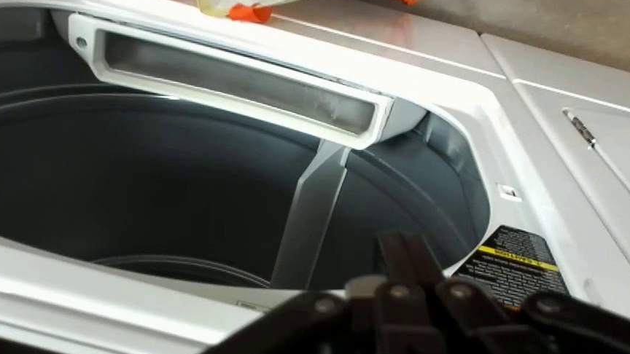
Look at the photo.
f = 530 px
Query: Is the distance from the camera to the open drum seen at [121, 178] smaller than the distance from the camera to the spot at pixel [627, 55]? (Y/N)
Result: Y.
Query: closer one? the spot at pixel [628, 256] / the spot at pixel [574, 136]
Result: The spot at pixel [628, 256].
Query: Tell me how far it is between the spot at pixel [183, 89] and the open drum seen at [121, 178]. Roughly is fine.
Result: About 22 cm.
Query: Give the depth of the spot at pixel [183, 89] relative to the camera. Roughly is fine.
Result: About 68 cm.
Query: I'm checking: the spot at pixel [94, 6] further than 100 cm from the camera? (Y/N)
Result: N.
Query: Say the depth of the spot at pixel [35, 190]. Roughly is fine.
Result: About 73 cm.
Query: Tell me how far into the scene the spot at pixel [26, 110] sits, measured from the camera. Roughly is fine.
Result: About 67 cm.
